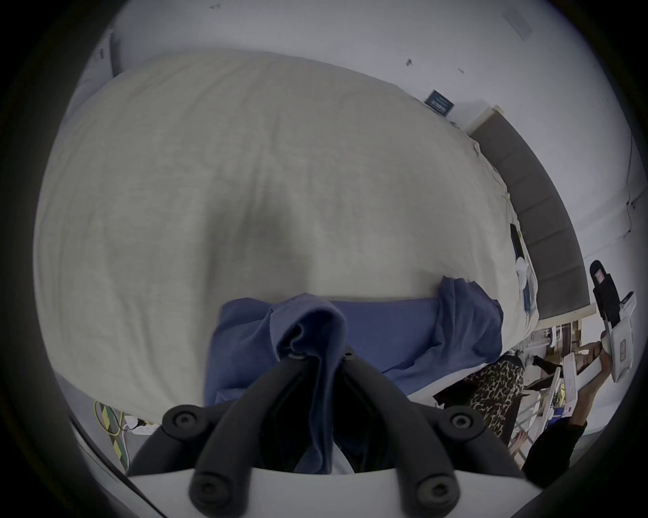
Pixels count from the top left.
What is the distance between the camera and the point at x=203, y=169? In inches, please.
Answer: Approx. 8.3 in
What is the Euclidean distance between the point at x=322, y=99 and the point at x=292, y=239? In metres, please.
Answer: Approx. 0.392 m
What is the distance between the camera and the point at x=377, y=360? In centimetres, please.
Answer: Approx. 19.5 cm
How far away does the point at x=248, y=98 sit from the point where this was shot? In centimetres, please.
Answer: Approx. 28.3 cm
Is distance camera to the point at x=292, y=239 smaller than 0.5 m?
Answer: Yes
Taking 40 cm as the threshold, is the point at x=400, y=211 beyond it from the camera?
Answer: No
